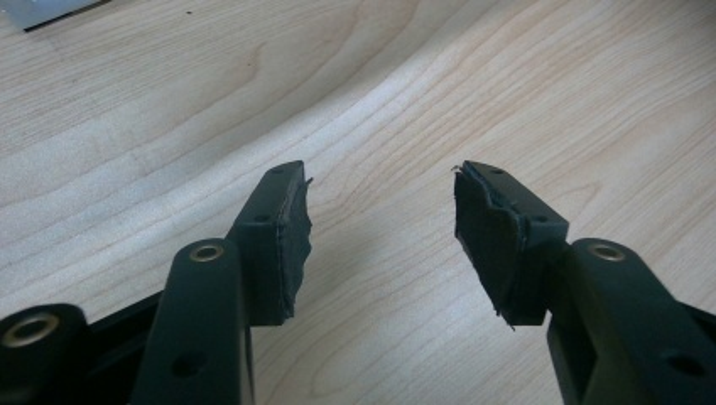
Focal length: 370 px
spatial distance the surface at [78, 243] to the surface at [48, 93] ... 6.0 cm
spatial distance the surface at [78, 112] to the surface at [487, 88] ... 17.1 cm
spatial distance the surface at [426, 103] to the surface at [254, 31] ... 8.2 cm
